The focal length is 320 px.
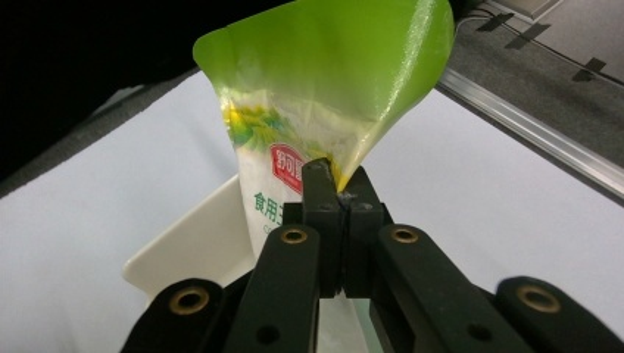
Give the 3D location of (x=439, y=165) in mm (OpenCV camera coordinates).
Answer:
(115, -10, 287)

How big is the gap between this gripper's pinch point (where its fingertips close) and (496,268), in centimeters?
19.3

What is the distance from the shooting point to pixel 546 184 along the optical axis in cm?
26.5

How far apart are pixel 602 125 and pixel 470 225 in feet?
3.676

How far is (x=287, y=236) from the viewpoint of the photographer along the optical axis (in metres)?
0.074

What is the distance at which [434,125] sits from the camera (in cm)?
30.8

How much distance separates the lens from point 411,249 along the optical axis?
6.8 centimetres

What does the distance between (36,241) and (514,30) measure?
1.586 metres

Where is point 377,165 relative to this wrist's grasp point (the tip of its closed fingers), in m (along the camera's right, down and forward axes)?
(0.052, -0.016, 0.183)

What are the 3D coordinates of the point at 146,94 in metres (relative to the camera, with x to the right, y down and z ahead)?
(-0.697, -0.343, 1.345)

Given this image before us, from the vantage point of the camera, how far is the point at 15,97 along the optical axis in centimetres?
97.6

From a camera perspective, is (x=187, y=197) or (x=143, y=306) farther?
(x=187, y=197)

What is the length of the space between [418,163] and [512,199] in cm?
8.0

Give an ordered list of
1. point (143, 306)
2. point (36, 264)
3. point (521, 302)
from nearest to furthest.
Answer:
point (521, 302) < point (143, 306) < point (36, 264)

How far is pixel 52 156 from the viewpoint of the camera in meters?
1.224

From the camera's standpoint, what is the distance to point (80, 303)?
0.856ft

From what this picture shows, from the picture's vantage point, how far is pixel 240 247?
24.0cm

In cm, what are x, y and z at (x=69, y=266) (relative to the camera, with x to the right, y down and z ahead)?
(-21.1, 8.0, 27.8)

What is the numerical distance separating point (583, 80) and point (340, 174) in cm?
142.3

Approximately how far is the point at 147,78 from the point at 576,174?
150.6 cm

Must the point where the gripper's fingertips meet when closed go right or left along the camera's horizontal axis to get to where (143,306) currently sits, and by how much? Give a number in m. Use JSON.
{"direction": "left", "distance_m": 0.143}

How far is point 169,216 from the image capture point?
291mm

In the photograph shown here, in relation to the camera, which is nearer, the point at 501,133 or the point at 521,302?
the point at 521,302

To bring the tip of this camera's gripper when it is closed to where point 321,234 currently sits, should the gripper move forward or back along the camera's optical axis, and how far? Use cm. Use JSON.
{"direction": "back", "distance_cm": 3.1}

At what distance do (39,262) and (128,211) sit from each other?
0.282ft

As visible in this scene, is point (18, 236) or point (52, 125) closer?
point (18, 236)

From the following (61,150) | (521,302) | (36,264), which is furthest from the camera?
(61,150)
